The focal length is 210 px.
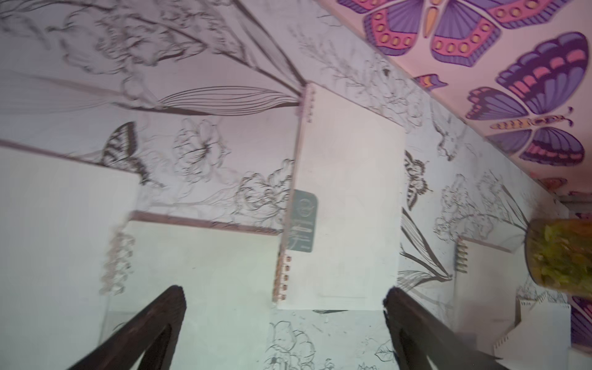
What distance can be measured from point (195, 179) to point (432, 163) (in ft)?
1.26

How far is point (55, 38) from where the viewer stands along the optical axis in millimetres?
182

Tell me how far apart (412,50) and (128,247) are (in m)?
0.47

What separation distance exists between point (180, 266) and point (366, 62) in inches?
14.26

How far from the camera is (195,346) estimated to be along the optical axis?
0.664 feet

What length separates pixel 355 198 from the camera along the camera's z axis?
0.28 m

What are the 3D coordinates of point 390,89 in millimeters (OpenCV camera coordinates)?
(172, -141, 340)

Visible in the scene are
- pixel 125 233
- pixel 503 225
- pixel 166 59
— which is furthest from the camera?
pixel 503 225

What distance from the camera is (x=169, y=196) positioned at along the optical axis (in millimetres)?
206

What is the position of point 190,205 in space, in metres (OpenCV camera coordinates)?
(-0.098, 0.023, 0.212)

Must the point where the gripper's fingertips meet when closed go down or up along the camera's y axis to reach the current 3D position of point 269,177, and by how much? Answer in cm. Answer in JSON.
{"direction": "up", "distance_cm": 5.4}

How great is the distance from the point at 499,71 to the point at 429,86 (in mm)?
93

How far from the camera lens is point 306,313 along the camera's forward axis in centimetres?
25.0

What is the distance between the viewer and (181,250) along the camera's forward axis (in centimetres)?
20.4

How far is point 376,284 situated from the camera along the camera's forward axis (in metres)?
0.28

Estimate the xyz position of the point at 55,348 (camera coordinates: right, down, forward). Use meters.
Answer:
(-0.181, 0.124, 0.163)

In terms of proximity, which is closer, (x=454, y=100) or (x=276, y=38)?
(x=276, y=38)

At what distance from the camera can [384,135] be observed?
0.32 metres

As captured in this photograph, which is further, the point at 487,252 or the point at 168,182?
the point at 487,252

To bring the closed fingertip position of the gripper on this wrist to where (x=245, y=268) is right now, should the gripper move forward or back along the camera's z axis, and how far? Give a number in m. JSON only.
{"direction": "forward", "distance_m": 0.131}

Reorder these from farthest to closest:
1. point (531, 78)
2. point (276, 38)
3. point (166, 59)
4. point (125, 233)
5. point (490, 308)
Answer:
point (490, 308)
point (531, 78)
point (276, 38)
point (166, 59)
point (125, 233)

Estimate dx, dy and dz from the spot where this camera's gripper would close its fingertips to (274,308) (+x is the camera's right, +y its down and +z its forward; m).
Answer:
(-0.013, 0.085, 0.140)

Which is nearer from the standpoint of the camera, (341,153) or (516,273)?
(341,153)

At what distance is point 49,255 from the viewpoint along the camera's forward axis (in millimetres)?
167

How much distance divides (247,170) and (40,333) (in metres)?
0.20

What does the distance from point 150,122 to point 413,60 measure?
41.4 centimetres

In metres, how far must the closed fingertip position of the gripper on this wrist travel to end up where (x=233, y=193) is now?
0.15
